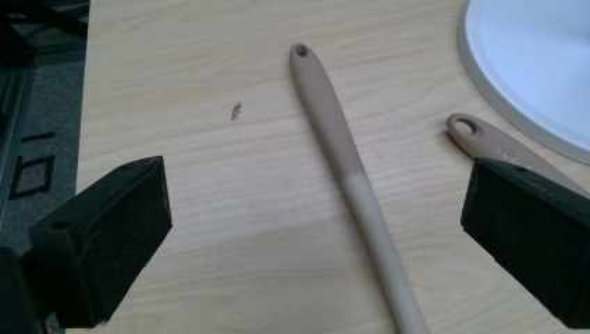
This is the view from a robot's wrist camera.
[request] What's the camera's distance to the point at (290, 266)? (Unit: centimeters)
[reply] Around 17.0 centimeters
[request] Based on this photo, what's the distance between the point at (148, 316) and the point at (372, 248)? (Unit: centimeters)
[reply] Around 12.6 centimeters
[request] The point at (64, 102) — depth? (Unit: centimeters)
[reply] Around 94.5 centimeters
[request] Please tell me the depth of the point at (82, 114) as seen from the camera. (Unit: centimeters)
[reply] Around 21.7 centimeters
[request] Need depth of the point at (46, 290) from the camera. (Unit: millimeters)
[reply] Around 56 millimeters
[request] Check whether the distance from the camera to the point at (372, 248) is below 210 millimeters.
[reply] Yes
